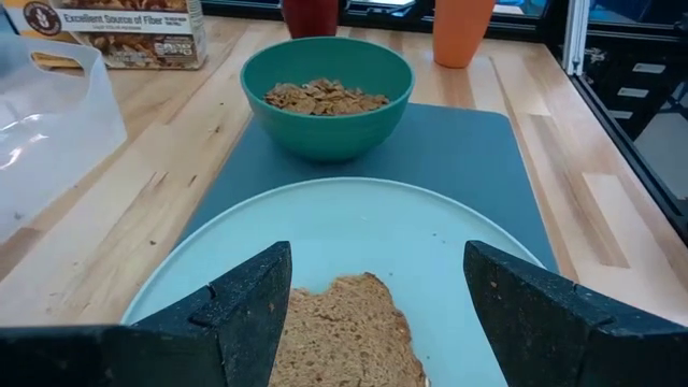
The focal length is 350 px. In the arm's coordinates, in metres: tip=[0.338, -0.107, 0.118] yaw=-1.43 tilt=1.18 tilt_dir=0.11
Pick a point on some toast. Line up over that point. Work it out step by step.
Toast: at (344, 339)
Where the gripper would land: (352, 377)
Offset right in the image ~ -0.004 m
Offset up in the image ~ 0.021 m
Image right, in the arm's axes = (cos(yaw), sin(yaw)) = (cos(-1.43), sin(-1.43)) = (0.140, -0.990)
Image up, in the arm's axes = (-sin(yaw), cos(yaw)) = (0.990, 0.140)
Move = offset right * image right + offset up * image up = -0.004 * (0.140, -0.990) + 0.021 * (0.990, 0.140) = (0.020, 0.007) m
Target = tip + move = (0.338, -0.107) + (0.020, 0.007) = (0.358, -0.100) m
Length of the move = sqrt(0.020**2 + 0.007**2) = 0.021 m
Already lined up (within 0.02 m)? 0.021 >= 0.02, so no
